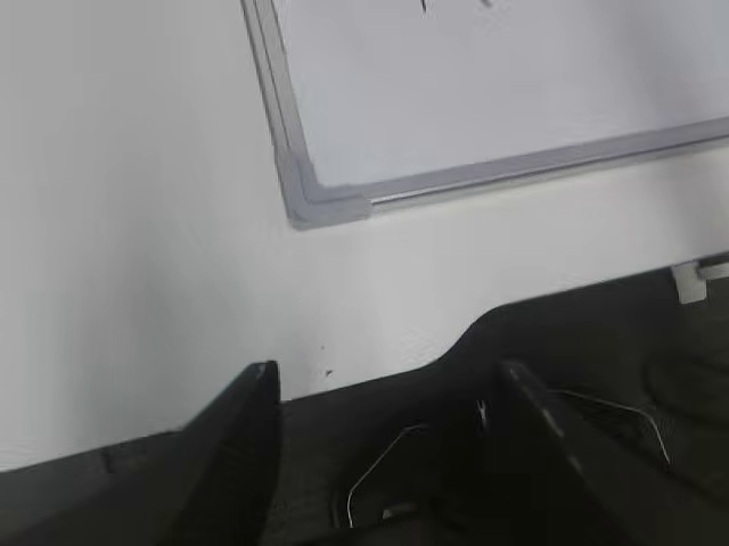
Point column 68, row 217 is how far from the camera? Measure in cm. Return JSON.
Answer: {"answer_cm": 32.6}
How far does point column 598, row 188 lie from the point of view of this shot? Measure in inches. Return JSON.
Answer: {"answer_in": 14.3}
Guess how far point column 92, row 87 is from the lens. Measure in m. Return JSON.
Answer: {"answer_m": 0.347}
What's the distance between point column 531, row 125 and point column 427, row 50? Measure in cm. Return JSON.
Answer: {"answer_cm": 8.3}
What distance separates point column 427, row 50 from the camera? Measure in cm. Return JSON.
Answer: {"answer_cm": 36.9}
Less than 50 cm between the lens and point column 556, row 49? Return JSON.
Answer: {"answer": true}
